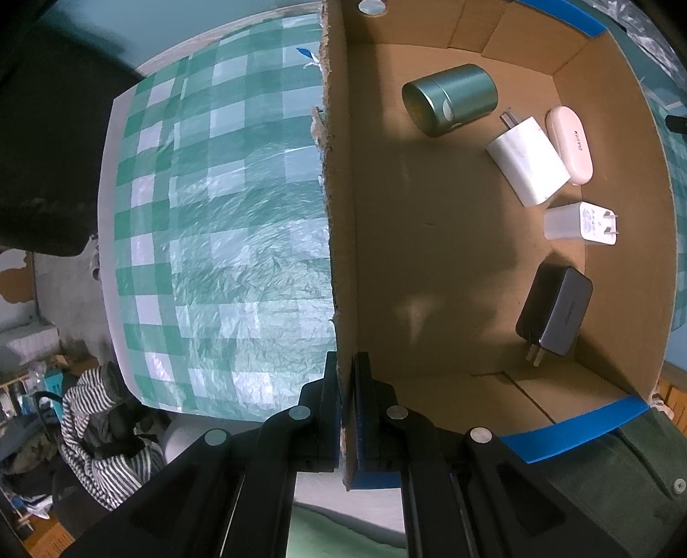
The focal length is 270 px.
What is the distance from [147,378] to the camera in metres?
0.222

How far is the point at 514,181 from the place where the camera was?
0.536ft

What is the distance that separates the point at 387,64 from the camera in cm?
17.4

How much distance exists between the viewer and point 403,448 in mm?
66

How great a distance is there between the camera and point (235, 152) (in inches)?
7.61

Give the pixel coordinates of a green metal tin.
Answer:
[449, 98]

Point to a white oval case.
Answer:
(569, 143)

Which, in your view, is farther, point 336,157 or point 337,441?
point 336,157

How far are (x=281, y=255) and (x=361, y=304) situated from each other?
69mm

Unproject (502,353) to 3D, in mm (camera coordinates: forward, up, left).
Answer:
(191, -60, -131)

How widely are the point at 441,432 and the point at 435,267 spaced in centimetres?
13.6

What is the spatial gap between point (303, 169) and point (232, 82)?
0.123 meters

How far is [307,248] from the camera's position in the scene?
7.77 inches

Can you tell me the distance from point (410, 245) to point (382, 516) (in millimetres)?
699

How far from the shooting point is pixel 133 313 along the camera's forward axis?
0.216 m

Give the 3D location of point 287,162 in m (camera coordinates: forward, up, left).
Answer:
(0.192, 0.089, 0.043)

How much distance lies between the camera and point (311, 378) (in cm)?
20.7

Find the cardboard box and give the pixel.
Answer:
[341, 238]

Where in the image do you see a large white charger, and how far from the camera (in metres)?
[529, 163], 0.149 metres

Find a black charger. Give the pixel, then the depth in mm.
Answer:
[556, 311], 149 mm

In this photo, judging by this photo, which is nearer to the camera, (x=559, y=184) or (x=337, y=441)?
(x=337, y=441)

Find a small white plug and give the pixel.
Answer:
(580,222)

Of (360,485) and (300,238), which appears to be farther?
(300,238)
